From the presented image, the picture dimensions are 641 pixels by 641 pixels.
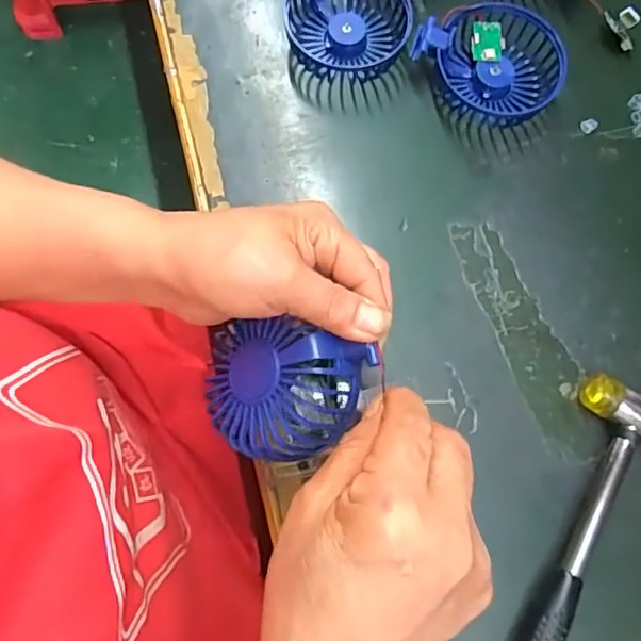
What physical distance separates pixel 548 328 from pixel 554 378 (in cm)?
3.2

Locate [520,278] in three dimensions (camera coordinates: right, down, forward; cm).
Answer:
(13.3, -2.9, 39.6)

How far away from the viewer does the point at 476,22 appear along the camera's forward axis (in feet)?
1.322

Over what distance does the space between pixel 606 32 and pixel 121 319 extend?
43.0 centimetres

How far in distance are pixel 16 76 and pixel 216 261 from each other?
1150mm

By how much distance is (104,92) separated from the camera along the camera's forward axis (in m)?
1.169

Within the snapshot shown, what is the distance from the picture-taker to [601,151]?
1.350 ft

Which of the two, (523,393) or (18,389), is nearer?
(18,389)

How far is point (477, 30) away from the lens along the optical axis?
1.322 feet

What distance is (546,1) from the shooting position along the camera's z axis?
0.424 meters

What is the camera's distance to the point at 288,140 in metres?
0.413

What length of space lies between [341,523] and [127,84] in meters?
1.140

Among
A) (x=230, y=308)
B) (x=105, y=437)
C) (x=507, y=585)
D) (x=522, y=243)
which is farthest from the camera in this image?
(x=522, y=243)

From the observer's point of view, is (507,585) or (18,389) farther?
(507,585)

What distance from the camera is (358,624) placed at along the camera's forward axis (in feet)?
0.744

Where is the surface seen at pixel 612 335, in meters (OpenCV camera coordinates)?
(0.191, 0.009, 0.391)

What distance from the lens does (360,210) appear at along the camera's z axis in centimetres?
40.1

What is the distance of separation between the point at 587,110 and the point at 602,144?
2.7 centimetres

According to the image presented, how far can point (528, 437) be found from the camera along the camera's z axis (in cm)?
37.9

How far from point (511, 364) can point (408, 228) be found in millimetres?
111

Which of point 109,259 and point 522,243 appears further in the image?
point 522,243

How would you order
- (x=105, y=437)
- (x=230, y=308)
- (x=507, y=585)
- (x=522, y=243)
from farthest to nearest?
(x=522, y=243) → (x=507, y=585) → (x=105, y=437) → (x=230, y=308)

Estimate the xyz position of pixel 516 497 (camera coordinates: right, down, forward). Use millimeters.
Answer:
(118, 104, 373)
